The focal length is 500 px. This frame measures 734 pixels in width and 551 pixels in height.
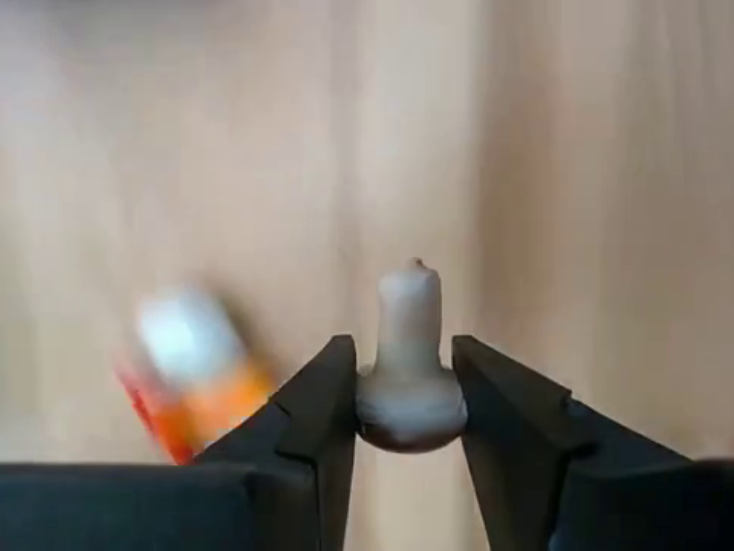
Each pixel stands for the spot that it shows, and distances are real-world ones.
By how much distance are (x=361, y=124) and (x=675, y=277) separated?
0.386 ft

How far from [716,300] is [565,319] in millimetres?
48

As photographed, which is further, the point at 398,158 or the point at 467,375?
the point at 398,158

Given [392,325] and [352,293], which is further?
[352,293]

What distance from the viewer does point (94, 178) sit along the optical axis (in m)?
0.19

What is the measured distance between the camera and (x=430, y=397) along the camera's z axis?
89mm

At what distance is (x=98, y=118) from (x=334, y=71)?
9.4cm

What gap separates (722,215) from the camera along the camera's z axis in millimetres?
161

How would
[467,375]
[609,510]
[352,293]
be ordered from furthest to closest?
[352,293] > [467,375] > [609,510]

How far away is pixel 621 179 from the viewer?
0.16 meters

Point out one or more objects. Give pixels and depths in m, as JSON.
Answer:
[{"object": "narrow stem", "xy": [409, 306], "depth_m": 0.094}]

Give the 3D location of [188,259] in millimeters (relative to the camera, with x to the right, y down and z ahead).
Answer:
(-70, -6, 192)

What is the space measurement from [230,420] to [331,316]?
57 mm

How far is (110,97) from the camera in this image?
0.605 feet

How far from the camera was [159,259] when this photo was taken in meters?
0.19

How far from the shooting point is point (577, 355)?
177mm

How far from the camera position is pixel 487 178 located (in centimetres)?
17.0

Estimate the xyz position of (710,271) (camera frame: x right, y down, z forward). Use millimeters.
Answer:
(113, -1, 165)
